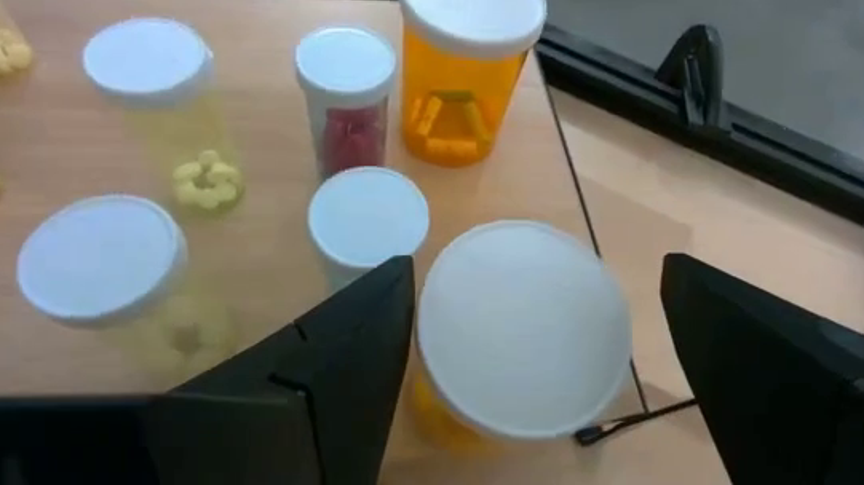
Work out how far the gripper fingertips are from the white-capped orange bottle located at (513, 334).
1.4 cm
